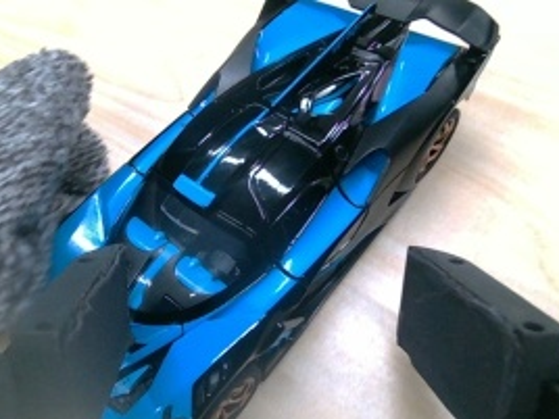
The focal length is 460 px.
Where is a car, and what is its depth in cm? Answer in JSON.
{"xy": [245, 209], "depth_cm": 10.8}
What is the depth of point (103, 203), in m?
0.118
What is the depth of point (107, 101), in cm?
17.8
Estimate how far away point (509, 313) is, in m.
0.065
